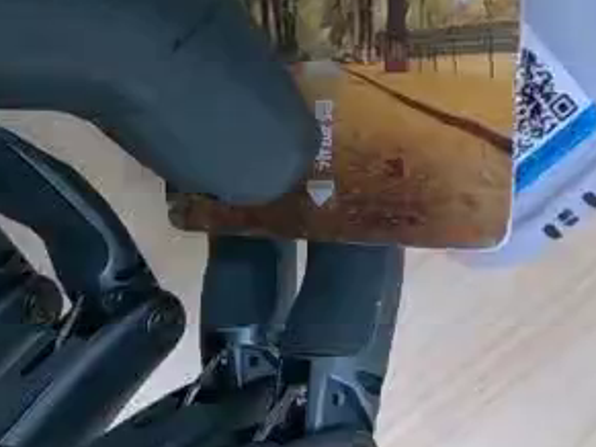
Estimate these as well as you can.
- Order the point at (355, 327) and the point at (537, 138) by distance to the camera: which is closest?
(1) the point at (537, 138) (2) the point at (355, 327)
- (2)
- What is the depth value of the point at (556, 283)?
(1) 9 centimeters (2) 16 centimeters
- (2)
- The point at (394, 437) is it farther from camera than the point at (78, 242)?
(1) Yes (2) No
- (1)
